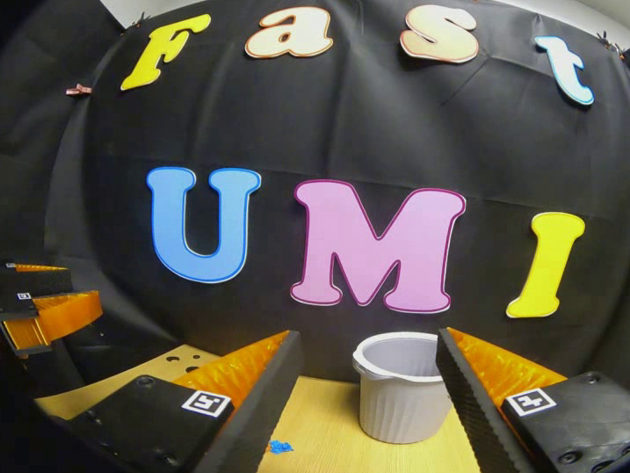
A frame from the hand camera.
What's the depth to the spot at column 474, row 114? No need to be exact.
0.46 metres
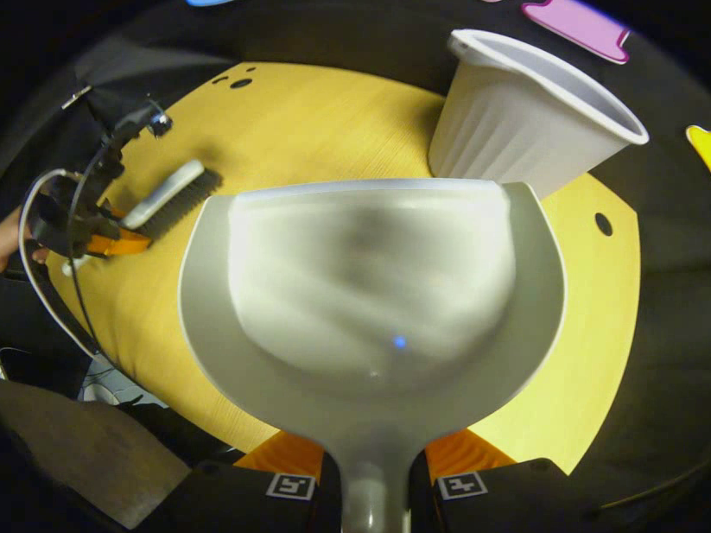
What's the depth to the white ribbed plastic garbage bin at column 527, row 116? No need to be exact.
0.19 metres
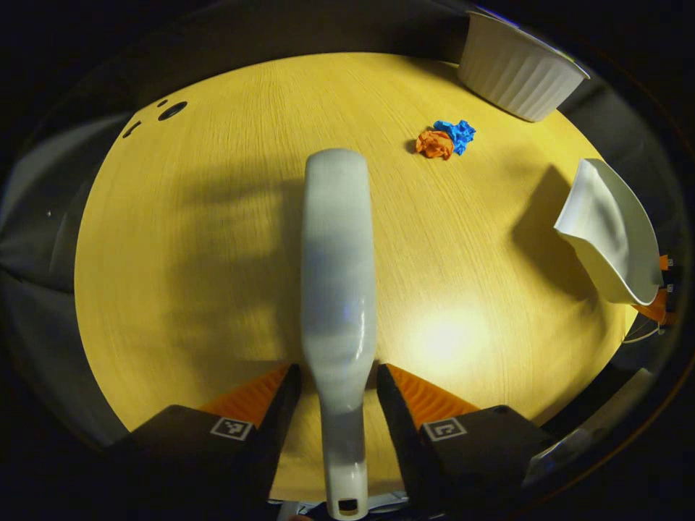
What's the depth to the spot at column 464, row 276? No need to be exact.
0.18 metres
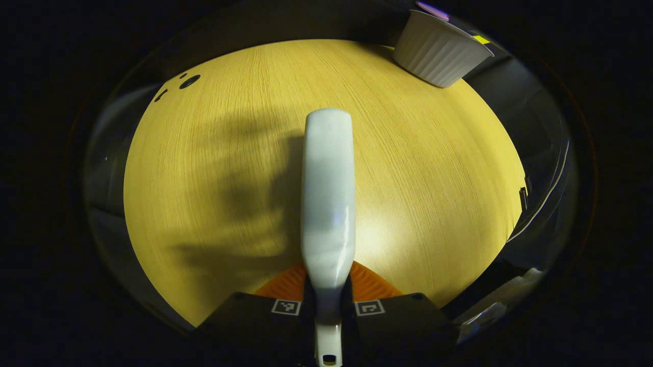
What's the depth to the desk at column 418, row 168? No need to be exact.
0.18 metres
